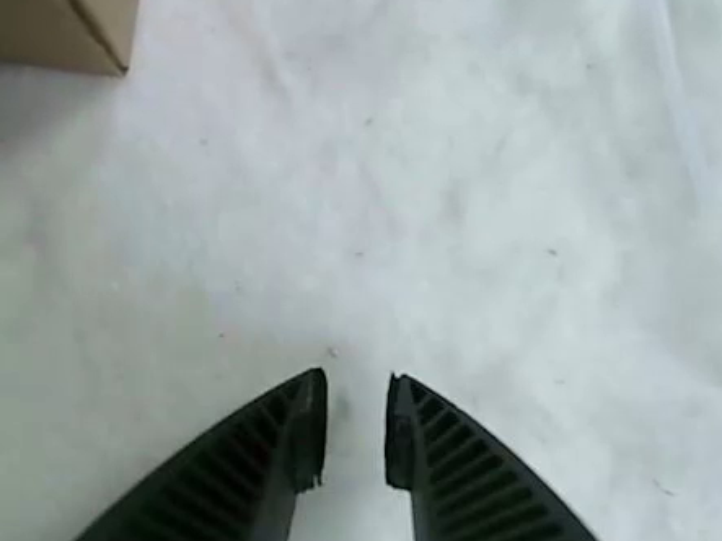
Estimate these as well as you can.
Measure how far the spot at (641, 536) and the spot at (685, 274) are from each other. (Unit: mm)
It comes to 69 millimetres.
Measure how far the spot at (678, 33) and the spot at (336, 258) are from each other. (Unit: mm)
It comes to 113 millimetres.
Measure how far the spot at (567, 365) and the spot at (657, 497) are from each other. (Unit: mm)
It comes to 41 millimetres.
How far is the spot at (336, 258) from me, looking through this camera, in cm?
About 18.8 centimetres.
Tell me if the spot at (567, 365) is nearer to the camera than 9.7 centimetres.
no
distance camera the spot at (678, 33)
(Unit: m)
I'd say 0.208 metres.
